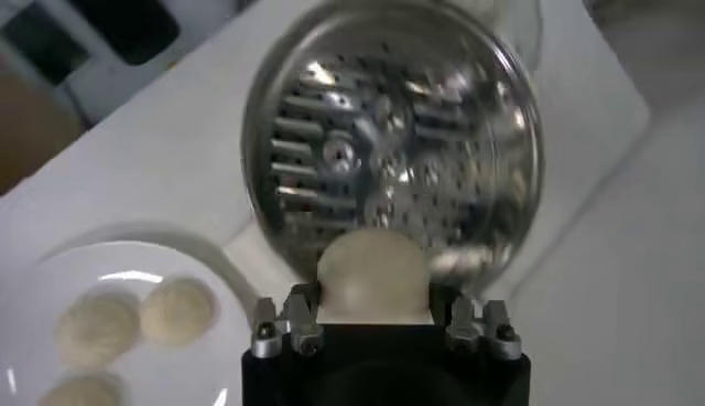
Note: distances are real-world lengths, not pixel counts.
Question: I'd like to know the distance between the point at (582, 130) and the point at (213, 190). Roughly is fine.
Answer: approx 60 centimeters

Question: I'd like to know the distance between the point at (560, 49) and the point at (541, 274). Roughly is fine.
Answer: approx 38 centimeters

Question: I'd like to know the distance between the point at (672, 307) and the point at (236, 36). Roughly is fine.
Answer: approx 70 centimeters

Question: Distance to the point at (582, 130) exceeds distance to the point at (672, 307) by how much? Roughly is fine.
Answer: 12 centimeters behind.

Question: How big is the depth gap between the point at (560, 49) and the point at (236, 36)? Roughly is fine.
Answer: Depth difference is 11 centimeters.

